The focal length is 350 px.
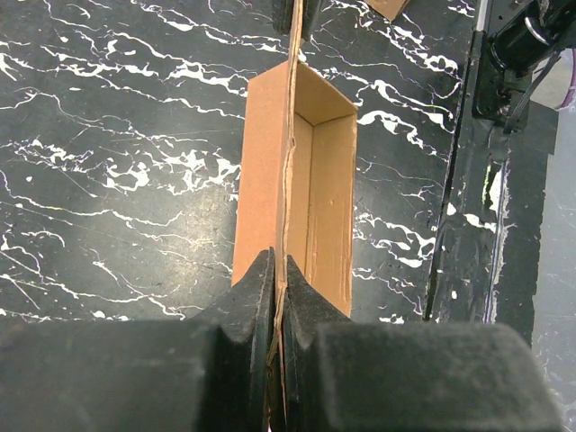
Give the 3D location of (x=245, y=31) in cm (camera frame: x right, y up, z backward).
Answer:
(-4.2, 21.4, -40.3)

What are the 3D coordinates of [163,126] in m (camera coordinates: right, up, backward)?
(-0.122, 0.095, -0.364)

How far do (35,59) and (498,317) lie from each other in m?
0.556

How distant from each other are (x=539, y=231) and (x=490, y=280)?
92 millimetres

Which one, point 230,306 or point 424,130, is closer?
point 230,306

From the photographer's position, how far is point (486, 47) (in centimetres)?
44.5

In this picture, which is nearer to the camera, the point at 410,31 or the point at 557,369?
the point at 557,369

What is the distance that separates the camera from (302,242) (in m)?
0.314

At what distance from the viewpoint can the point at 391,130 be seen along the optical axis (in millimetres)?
405

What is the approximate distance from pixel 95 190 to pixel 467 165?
40.7 cm

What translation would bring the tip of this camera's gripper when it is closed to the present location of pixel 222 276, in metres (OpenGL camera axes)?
(-0.055, -0.037, -0.192)

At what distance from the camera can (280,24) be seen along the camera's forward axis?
172 mm

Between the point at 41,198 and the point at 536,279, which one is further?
the point at 536,279

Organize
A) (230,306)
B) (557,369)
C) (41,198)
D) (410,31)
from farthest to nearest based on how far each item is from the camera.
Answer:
(410,31) > (557,369) > (41,198) > (230,306)

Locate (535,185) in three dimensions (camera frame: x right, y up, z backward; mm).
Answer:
(305, 39, -419)

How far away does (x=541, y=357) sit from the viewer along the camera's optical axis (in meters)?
0.375

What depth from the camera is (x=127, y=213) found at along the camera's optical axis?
340 millimetres

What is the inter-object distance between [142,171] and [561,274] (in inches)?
18.73

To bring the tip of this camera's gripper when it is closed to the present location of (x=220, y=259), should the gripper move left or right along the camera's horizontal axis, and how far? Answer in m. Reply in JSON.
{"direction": "left", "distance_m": 0.058}

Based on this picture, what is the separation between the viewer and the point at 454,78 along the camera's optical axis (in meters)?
0.435

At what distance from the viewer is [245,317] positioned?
8.1cm

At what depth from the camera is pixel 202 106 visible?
0.375 m

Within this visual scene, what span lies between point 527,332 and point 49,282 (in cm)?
48.6

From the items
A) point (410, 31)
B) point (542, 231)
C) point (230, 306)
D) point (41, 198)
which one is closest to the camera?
point (230, 306)

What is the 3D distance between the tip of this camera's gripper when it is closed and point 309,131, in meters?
0.211

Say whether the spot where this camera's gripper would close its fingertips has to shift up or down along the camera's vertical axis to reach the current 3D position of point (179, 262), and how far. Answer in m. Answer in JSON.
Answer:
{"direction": "down", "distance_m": 0.023}

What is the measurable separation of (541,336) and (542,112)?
0.903 feet
